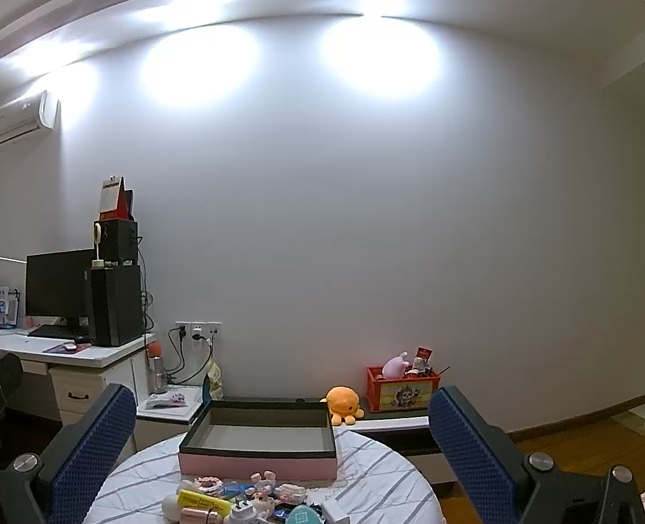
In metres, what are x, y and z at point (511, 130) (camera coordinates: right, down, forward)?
(1.132, -0.783, 1.756)

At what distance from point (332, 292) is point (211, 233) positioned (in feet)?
2.171

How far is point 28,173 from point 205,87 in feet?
4.276

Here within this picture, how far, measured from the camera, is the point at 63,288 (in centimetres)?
146.2

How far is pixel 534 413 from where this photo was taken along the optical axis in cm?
173.1

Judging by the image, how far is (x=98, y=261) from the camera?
132.6 cm

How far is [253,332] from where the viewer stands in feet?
5.480

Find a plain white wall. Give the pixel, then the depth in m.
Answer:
(400, 239), 1.712 m

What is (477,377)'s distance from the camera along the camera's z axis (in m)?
1.718

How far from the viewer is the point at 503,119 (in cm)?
175.5

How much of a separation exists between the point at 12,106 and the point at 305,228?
2135 mm

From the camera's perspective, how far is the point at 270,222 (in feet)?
5.524

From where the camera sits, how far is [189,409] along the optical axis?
1359mm

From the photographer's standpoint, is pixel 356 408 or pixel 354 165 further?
pixel 354 165

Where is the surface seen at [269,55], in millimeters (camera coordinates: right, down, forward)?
(-257, -1159, 1703)

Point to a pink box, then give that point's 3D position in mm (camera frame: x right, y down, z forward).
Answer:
[257,465], at (-102, 340, 512)

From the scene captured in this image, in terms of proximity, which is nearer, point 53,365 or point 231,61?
point 53,365

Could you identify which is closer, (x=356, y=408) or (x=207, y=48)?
(x=356, y=408)

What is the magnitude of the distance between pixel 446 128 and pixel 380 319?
1.081 m
